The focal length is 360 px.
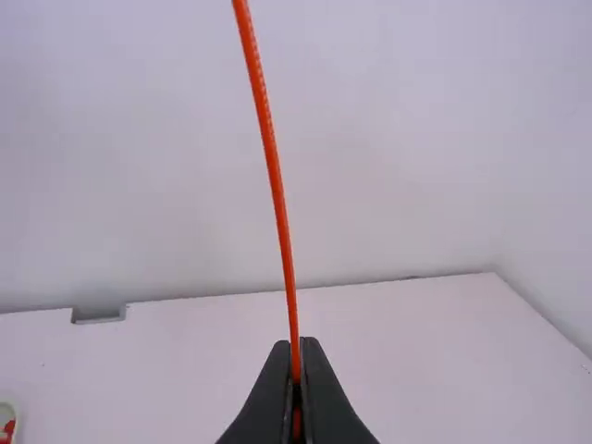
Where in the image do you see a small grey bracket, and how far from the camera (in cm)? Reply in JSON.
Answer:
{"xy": [97, 315], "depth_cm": 49.8}

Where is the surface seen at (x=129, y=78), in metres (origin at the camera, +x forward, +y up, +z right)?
(0.382, 0.157, -0.178)

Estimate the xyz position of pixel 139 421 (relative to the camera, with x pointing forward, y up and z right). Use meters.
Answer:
(0.389, -0.211, -0.171)

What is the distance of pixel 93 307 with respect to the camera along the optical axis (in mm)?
508

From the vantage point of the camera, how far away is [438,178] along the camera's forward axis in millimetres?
628

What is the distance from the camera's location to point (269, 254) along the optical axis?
23.10 inches

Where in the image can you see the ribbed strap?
[270,166]

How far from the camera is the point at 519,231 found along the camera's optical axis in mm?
781

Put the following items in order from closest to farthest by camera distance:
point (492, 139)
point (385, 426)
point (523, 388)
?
point (385, 426), point (523, 388), point (492, 139)

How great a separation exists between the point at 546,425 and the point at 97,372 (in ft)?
1.980

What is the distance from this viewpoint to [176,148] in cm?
44.0

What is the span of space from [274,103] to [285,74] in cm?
3.7

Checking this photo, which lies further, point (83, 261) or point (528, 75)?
point (528, 75)

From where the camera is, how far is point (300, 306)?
1.952ft

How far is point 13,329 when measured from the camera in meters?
0.443

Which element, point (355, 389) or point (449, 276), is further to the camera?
point (449, 276)

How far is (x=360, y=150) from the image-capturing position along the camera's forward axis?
1.770ft

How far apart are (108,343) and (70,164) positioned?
22.6 centimetres

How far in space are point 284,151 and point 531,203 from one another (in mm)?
573
